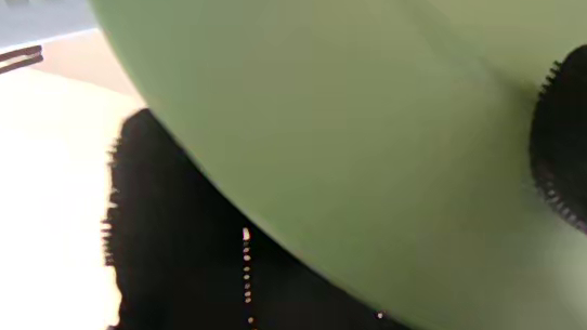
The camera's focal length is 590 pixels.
distance from camera to the plate at [373, 88] in mm?
98 millimetres
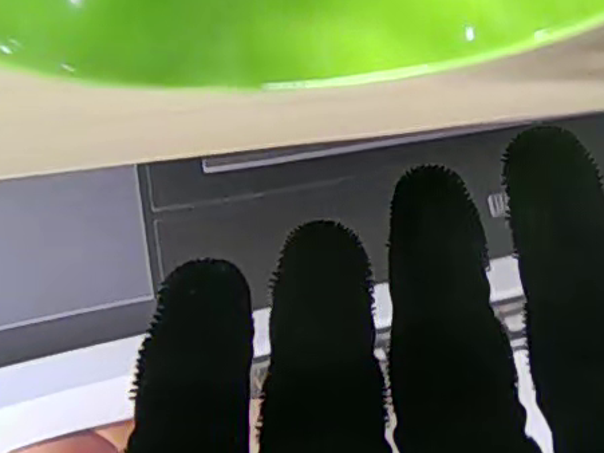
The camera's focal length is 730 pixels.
distance from camera to the surface at [82, 188] in mm?
518 millimetres
